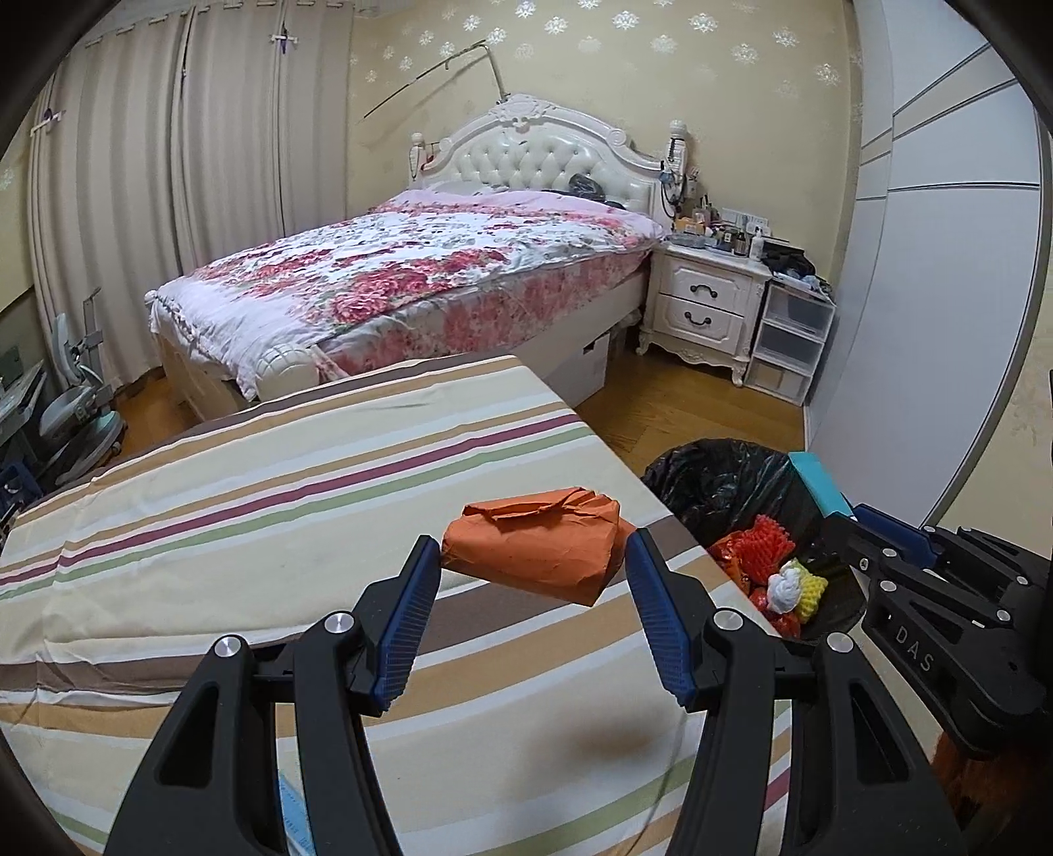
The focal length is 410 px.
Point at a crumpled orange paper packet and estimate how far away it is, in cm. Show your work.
Position in the image: (534, 547)
Opposite edges: (524, 590), (549, 491)
Apparent span = √((549 - 524)² + (590 - 491)²) = 102 px
True span ≈ 3.0 cm
Depth = focal length · true span / apparent span = 410 · 3.0 / 102 = 12.1 cm
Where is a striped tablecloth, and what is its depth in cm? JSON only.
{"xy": [264, 494], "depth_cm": 26.0}
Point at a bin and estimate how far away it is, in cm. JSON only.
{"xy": [711, 475], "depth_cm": 43.4}
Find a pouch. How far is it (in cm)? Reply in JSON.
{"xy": [820, 484], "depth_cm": 16.8}
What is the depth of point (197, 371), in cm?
92.3
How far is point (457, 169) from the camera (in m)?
2.189
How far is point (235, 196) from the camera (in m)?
1.732
